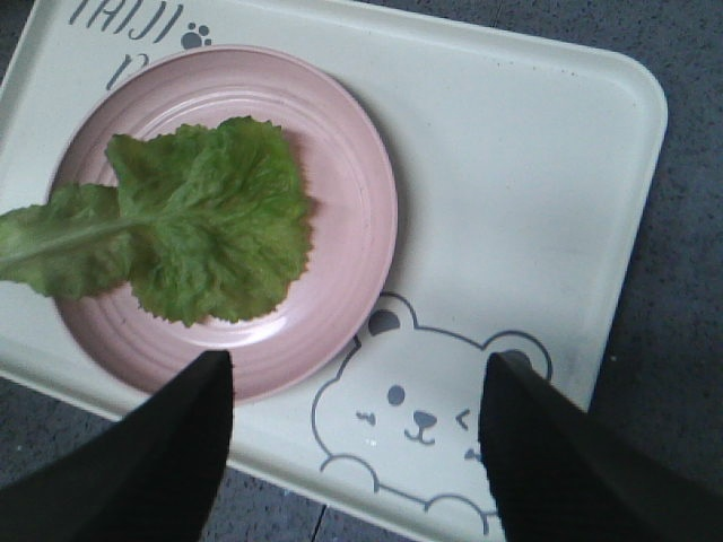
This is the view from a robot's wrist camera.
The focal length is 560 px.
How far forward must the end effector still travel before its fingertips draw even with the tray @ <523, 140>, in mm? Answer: Approximately 191 millimetres.
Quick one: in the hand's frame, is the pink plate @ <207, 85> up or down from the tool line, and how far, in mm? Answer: Go 45 millimetres up.
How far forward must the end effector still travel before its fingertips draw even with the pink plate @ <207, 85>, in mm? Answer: Approximately 235 millimetres.
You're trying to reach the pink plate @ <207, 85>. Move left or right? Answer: Going by the photo, left.
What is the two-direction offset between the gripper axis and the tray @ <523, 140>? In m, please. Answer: Go 0.086 metres to the right and 0.021 metres up.
